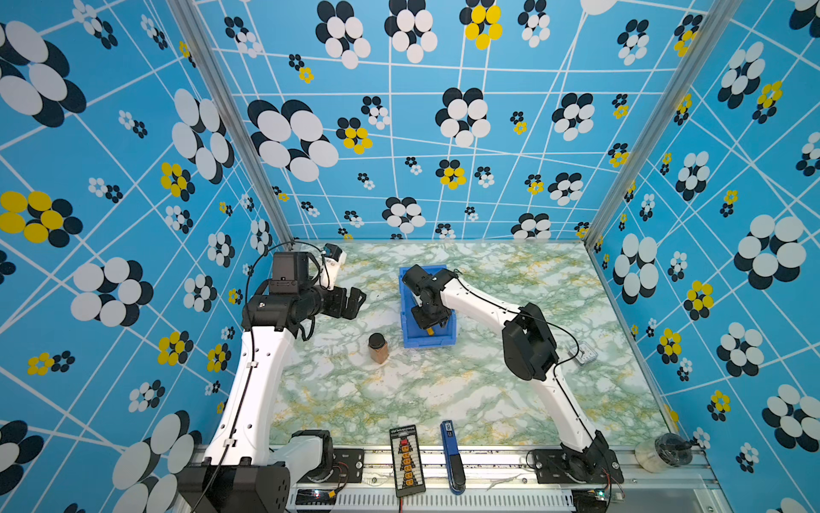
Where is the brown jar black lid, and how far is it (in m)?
(378, 346), 0.849 m
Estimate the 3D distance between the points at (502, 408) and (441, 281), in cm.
40.0
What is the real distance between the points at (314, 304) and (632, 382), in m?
0.876
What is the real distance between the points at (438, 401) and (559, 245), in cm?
75.3
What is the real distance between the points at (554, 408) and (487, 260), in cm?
62.4
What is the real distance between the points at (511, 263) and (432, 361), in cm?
48.0
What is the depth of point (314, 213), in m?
1.172
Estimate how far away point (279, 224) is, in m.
1.177
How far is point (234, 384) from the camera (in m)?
0.428
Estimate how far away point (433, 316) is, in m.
0.845
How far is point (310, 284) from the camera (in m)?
0.671
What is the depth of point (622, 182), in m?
1.017
